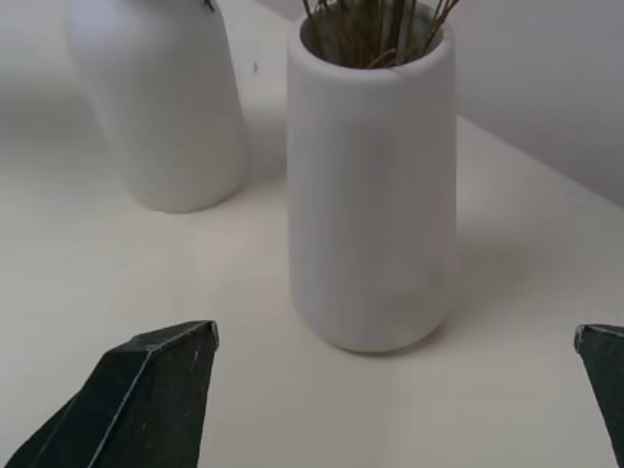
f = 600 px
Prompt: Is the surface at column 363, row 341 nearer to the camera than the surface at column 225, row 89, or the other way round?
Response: the surface at column 363, row 341

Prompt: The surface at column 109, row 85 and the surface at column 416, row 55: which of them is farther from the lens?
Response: the surface at column 109, row 85

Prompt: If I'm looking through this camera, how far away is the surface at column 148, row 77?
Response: 299 mm

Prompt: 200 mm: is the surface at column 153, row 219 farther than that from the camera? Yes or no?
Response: yes

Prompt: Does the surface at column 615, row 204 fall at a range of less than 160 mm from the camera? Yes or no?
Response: no

